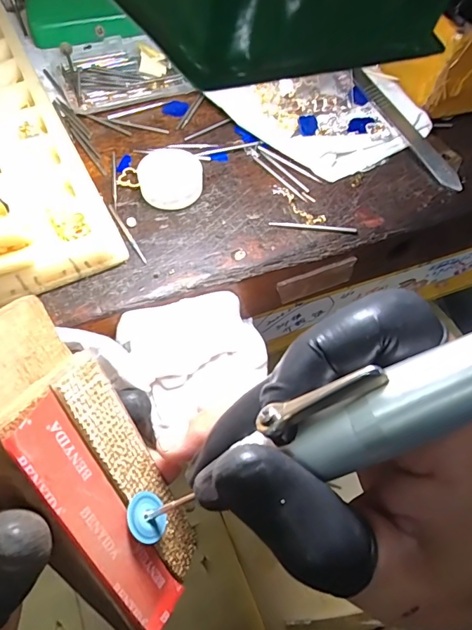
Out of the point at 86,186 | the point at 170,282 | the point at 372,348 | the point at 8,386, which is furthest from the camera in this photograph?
the point at 86,186

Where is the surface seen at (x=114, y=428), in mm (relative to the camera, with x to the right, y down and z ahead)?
(-45, 42, 156)

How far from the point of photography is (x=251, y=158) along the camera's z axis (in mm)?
241

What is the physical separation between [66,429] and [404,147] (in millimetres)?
228

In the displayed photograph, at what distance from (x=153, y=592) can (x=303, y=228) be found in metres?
0.171

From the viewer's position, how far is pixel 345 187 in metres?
0.231

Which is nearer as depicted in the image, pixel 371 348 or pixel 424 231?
pixel 371 348

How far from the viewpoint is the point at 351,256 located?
8.71 inches

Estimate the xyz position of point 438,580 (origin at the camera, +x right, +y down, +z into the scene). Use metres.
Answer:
(0.059, 0.077, 0.123)

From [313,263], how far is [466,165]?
0.112m

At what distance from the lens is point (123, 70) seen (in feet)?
0.891

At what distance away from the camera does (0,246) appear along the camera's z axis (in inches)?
6.70

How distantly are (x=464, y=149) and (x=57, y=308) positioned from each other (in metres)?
0.239

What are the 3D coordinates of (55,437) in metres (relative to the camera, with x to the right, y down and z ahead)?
(-0.057, 0.039, 0.134)

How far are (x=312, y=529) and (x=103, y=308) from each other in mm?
127

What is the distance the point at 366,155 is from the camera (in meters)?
0.239

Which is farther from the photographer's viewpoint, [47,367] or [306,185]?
[306,185]

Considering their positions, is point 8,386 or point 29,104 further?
point 29,104

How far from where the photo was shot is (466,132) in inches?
10.13

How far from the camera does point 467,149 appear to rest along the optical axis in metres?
0.248

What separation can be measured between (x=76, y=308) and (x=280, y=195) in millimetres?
119

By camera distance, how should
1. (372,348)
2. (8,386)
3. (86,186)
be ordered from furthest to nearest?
(86,186) → (8,386) → (372,348)

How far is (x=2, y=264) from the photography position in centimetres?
17.3
